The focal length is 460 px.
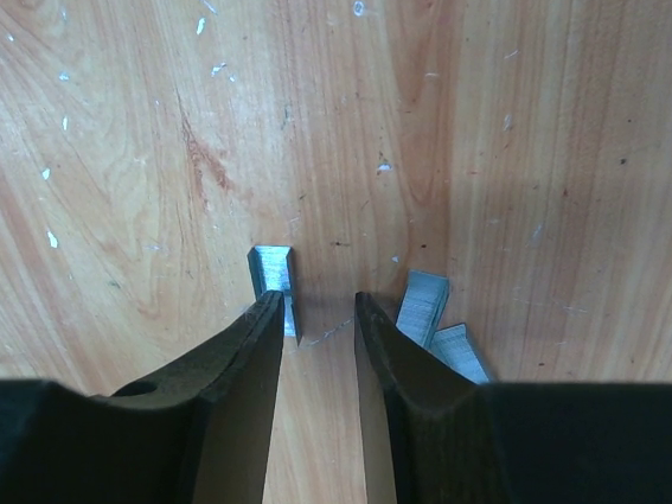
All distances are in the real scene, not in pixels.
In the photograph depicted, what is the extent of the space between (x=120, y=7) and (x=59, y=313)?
12.2cm

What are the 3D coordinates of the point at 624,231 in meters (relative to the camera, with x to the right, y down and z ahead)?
(0.077, -0.005, 0.122)

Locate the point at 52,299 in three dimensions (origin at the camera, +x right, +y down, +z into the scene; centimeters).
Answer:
(-11.0, 1.8, 17.8)

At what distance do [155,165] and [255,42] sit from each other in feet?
0.162

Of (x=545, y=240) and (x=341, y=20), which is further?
(x=545, y=240)

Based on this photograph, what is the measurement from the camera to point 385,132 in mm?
120

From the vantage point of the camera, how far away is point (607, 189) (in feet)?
0.385

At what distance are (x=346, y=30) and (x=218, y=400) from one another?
8.7cm

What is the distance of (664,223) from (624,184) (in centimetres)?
1.6

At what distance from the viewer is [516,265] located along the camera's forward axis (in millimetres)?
134

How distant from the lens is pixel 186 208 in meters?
0.144

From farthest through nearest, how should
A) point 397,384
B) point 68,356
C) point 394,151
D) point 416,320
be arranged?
point 68,356 → point 416,320 → point 394,151 → point 397,384

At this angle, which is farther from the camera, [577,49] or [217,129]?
[217,129]

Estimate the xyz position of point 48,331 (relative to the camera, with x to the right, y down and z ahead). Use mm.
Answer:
(-118, 33, 189)

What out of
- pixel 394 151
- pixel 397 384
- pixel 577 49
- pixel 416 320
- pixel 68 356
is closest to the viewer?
pixel 397 384

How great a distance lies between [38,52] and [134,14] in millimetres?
33

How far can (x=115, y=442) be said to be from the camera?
0.150ft

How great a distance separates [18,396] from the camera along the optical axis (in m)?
0.033

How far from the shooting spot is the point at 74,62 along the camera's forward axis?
0.125 m

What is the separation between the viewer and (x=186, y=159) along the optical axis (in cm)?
13.5

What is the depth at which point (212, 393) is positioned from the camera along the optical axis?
73mm

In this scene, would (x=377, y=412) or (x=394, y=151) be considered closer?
(x=377, y=412)

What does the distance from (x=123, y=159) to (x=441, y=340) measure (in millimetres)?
115
